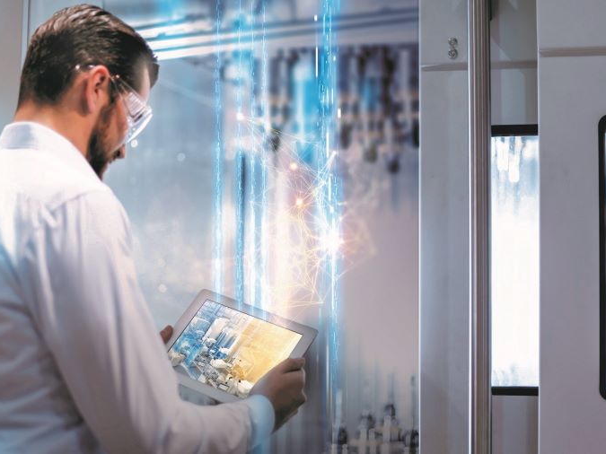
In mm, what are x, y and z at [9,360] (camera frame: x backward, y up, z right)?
(-802, -156, -344)

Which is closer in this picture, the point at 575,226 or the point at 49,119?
the point at 49,119

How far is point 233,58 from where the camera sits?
197cm

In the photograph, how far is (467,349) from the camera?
1.47 metres

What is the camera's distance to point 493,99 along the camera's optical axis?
1.46 metres

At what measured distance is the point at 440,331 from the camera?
4.83ft

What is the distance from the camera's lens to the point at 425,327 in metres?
1.48

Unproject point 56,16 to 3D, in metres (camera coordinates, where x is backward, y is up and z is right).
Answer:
(-1.01, 0.31, -0.36)

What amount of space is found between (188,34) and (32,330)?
1383 millimetres

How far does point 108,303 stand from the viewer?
782 millimetres

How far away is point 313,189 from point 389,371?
0.53 metres

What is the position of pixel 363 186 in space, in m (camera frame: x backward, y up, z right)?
(-1.87, 0.11, 0.16)

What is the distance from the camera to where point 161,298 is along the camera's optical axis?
6.49ft

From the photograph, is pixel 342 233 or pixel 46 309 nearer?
pixel 46 309

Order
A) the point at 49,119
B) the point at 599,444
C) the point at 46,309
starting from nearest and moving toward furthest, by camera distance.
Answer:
the point at 46,309 → the point at 49,119 → the point at 599,444

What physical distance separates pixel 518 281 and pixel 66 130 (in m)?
0.96

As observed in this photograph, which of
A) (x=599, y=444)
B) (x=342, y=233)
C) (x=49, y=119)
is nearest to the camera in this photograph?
(x=49, y=119)

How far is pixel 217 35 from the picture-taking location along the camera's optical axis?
1992 millimetres

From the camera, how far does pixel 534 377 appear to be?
146 centimetres

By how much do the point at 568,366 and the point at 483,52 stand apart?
1.90 ft

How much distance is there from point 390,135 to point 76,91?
1.06 metres

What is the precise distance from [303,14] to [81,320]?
1375 mm

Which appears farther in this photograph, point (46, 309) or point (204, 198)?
point (204, 198)
